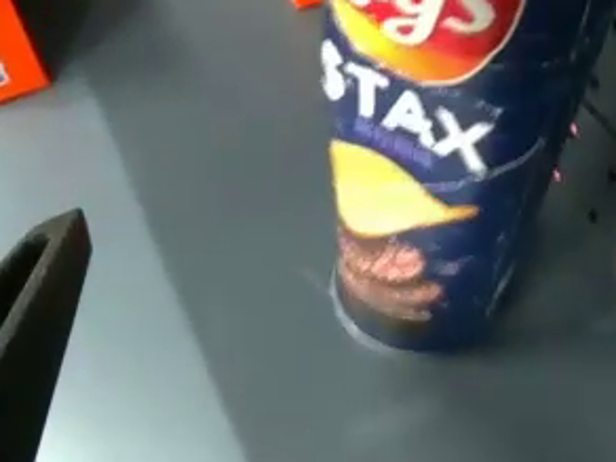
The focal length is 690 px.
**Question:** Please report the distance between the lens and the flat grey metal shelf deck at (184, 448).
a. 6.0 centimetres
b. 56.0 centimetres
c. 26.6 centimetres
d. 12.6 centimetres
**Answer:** c

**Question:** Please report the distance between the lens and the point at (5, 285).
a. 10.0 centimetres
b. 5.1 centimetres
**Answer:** a

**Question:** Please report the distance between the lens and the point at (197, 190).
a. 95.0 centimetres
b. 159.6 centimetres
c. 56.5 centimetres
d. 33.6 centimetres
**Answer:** d

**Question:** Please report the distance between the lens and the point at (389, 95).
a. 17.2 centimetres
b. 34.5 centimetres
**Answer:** a

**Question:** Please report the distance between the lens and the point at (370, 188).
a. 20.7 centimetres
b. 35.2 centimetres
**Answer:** a

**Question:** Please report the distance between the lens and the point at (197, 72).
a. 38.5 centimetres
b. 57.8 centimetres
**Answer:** a

